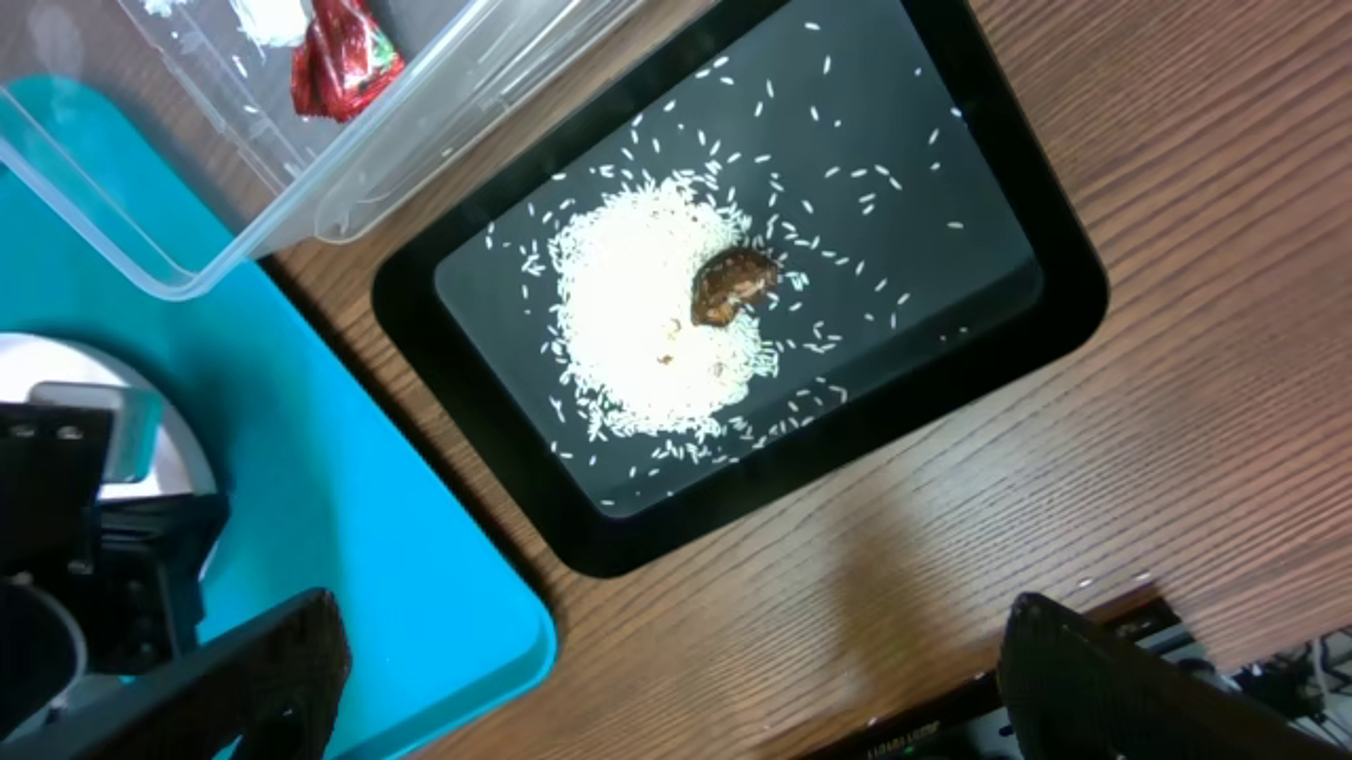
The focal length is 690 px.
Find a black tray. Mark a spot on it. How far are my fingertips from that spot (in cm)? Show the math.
Where the fingertips would meet: pixel (668, 629), depth ≈ 9.5 cm
Black tray: pixel (1002, 275), depth ≈ 30.1 cm
Forward = object depth − fingertip depth = 30.1 − 9.5 = 20.6 cm
Right of the fingertips ≈ 14.7 cm
Down from the fingertips ≈ -8.0 cm
Distance = √(forward² + right² + down²) = √(20.6² + 14.7² + (-8.0)²) = 26.5 cm
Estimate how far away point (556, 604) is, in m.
0.402
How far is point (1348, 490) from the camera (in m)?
0.311
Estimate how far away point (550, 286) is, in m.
0.334
